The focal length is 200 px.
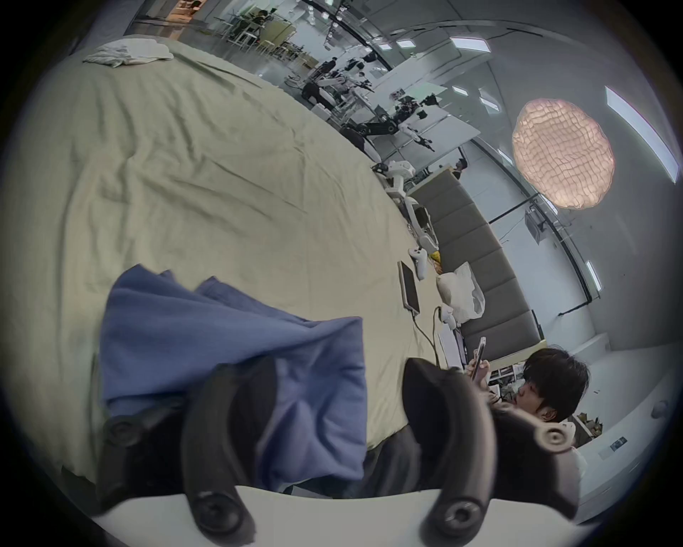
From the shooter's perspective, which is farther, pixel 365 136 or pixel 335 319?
pixel 365 136

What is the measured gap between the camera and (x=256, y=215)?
23.7 centimetres

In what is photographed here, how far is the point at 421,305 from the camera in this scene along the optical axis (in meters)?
0.548

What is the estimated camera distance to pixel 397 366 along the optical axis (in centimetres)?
32.5

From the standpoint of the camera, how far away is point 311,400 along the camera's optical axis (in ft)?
0.563

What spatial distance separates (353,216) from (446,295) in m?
0.558

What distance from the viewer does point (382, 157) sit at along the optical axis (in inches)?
132.00

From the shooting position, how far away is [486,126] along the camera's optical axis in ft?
17.040

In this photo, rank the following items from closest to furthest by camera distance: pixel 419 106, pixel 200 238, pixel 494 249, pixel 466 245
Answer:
pixel 200 238, pixel 494 249, pixel 466 245, pixel 419 106

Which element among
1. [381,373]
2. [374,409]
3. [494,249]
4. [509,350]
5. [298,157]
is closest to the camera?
[374,409]

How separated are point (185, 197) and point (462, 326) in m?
1.036

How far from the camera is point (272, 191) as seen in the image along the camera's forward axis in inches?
10.99

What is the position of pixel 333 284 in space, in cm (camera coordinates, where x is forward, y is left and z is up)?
(29.5, 1.2, -1.4)

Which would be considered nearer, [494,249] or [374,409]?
[374,409]

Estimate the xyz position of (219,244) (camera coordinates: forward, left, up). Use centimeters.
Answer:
(18.2, 12.6, 3.1)

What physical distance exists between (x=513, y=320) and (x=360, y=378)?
33.45 inches

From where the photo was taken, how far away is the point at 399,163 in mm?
868

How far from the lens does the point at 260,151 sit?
300mm

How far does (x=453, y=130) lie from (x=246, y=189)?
346.5 cm

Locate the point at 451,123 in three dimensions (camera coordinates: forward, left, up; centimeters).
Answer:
(234.3, -176.6, 243.2)

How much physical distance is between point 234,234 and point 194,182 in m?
0.087

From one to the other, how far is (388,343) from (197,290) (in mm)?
301

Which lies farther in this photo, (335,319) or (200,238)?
(335,319)
